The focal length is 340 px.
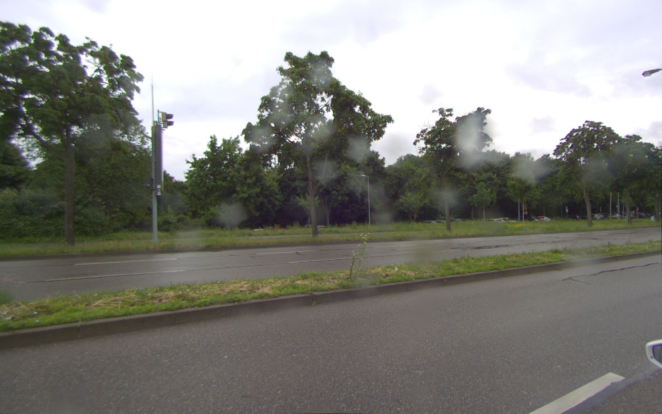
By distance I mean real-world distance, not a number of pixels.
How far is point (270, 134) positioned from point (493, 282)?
58.0 ft

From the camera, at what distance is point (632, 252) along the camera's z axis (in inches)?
469

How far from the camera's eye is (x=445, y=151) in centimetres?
2559

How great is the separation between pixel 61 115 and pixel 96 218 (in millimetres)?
8267

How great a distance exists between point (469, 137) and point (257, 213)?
2688 cm

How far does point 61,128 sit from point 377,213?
39.9 metres

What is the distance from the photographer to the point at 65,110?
13746 millimetres

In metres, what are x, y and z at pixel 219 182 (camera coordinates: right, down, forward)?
(-11.68, -2.62, 34.70)

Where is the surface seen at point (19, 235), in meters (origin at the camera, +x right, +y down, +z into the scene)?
(-16.52, 1.33, 17.85)

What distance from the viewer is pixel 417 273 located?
686cm

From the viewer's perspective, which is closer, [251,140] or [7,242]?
[7,242]

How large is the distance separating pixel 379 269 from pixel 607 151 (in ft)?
142

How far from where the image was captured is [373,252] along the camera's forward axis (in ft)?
40.9

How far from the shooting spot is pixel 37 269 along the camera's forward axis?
8.97 m

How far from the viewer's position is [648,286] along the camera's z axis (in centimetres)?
680

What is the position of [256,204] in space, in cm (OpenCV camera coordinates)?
(-929, -64, 4064)

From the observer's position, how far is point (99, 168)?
2168 cm

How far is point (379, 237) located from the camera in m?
21.4

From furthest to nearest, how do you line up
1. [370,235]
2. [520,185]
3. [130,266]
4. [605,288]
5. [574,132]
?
1. [574,132]
2. [520,185]
3. [370,235]
4. [130,266]
5. [605,288]

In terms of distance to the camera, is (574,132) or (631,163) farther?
(631,163)

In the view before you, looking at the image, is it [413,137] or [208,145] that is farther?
[208,145]

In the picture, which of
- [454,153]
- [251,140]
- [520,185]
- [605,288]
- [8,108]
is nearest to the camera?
[605,288]

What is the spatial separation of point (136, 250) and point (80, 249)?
1967mm
